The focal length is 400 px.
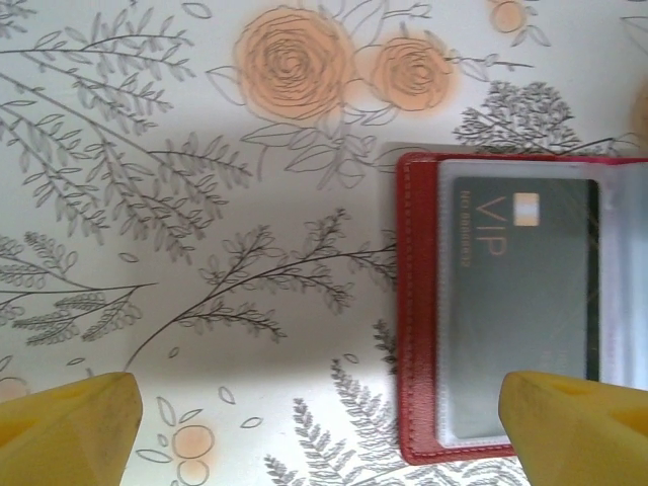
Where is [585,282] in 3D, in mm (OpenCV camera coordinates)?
(88, 13, 133)

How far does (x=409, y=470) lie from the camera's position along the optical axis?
135 millimetres

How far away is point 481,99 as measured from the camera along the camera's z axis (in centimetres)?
14.1

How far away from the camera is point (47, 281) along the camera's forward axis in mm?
123

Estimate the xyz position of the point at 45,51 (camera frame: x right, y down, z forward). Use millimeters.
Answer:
(-90, -61, 124)

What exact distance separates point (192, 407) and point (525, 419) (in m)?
0.10

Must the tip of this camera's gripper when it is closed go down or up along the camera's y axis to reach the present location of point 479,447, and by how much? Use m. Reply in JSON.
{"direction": "down", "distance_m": 0.033}

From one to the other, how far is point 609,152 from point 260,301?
13.9cm

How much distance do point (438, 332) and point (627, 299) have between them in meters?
0.07

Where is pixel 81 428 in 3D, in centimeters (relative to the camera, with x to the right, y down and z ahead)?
(-4.2, 3.2, 6.7)

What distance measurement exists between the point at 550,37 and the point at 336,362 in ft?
0.46

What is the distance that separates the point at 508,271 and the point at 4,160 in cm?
16.5

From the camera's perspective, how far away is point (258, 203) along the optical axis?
131 mm

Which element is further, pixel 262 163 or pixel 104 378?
pixel 262 163

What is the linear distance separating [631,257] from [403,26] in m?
0.12

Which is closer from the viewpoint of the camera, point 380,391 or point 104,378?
point 104,378

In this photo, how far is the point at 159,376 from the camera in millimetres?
127

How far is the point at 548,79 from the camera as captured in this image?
144 millimetres

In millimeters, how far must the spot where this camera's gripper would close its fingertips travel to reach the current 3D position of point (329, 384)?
41

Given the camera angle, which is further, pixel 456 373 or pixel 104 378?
pixel 456 373

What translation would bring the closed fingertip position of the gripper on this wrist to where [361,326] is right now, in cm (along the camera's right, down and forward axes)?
(1.0, -0.6, 4.1)

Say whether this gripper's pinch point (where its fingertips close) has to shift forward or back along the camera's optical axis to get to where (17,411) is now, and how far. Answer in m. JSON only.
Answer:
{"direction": "back", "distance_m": 0.027}

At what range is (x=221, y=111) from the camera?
130 millimetres

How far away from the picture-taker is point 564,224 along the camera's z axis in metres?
0.13

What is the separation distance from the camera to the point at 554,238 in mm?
132
